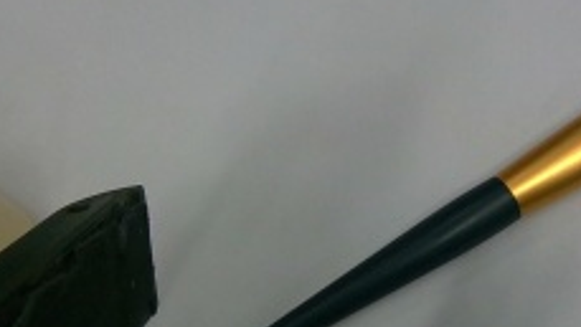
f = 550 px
- depth excess of the point at (x=97, y=51) over the point at (x=435, y=272) (cm): 6.8
- brush position in the image: (x=483, y=219)
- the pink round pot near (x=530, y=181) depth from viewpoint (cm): no pink round pot in this image
